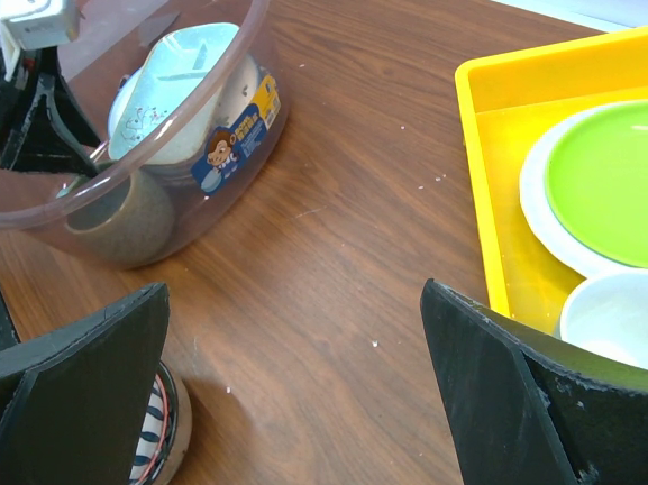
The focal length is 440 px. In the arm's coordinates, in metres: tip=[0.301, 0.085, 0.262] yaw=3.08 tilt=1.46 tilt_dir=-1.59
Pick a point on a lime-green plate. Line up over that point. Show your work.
Lime-green plate: at (596, 172)
Where the gripper would land: (393, 423)
Offset right in the image: about 0.192 m
Offset up in the image: about 0.173 m
Image right, in the arm's axes = (cos(yaw), sin(yaw)) = (cos(3.08), sin(3.08)) = (-0.998, 0.062)
Image up, in the arm's axes = (-sin(yaw), cos(yaw)) = (-0.062, -0.998)
Move = offset right * image right + offset up * image up = 0.192 * (-0.998, 0.062) + 0.173 * (-0.062, -0.998) = (-0.202, -0.161) m
Goal = tip + move = (0.301, 0.085) + (-0.202, -0.161) = (0.099, -0.076) m
Distance to move = sqrt((-0.202)^2 + (-0.161)^2) = 0.258 m
Lined up before the move (within 0.02 m)? 0.258 >= 0.02, so no
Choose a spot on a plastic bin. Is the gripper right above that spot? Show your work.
Plastic bin: at (125, 219)
Where the gripper would land: (393, 423)
Offset right in the image: about -0.219 m
Offset up in the image: about 0.177 m
Image right, in the arm's axes = (cos(yaw), sin(yaw)) = (cos(3.08), sin(3.08)) = (-0.998, 0.062)
Image up, in the arm's axes = (-sin(yaw), cos(yaw)) = (-0.062, -0.998)
Move = offset right * image right + offset up * image up = -0.219 * (-0.998, 0.062) + 0.177 * (-0.062, -0.998) = (0.208, -0.190) m
Goal = tip + move = (0.301, 0.085) + (0.208, -0.190) = (0.509, -0.105) m
Distance to move = sqrt(0.208^2 + (-0.190)^2) = 0.282 m
Lined up (within 0.02 m)? 0.282 >= 0.02, so no
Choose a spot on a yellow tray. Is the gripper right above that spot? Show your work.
Yellow tray: at (517, 93)
Where the gripper would land: (393, 423)
Offset right in the image: about 0.161 m
Offset up in the image: about 0.293 m
Image right, in the arm's axes = (cos(yaw), sin(yaw)) = (cos(3.08), sin(3.08)) = (-0.998, 0.062)
Image up, in the arm's axes = (-sin(yaw), cos(yaw)) = (-0.062, -0.998)
Move = offset right * image right + offset up * image up = 0.161 * (-0.998, 0.062) + 0.293 * (-0.062, -0.998) = (-0.179, -0.282) m
Goal = tip + move = (0.301, 0.085) + (-0.179, -0.282) = (0.122, -0.197) m
Distance to move = sqrt((-0.179)^2 + (-0.282)^2) = 0.334 m
Lined up (within 0.02 m)? 0.334 >= 0.02, so no
